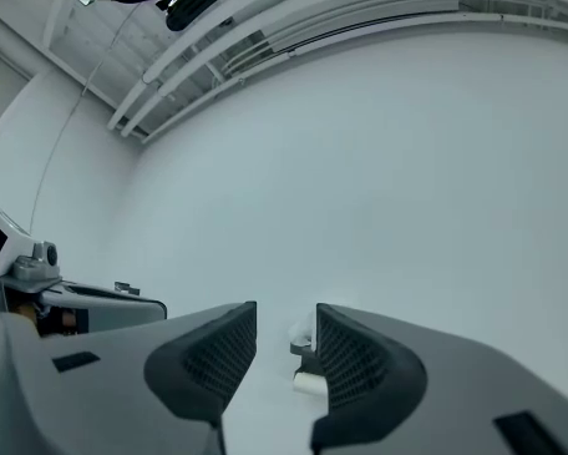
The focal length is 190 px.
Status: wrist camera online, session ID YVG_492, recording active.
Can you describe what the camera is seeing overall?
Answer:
The view looks past a gripper toward a large, plain white wall, with white pipes and beams along the ceiling. A small pale cylindrical object is partly visible between the gripper's fingers. Some grey and black equipment sits at the left edge.
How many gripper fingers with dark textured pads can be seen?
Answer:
There are two gripper fingers with dark textured pads.
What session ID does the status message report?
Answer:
The session ID is YVG_492.
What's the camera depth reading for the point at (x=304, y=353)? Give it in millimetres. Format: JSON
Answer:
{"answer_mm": 379}
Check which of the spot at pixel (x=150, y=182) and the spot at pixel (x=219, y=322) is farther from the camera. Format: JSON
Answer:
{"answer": "spot at pixel (x=150, y=182)"}
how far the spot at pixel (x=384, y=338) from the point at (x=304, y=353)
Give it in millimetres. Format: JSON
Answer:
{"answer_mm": 392}
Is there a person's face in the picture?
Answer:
No, there isn't.
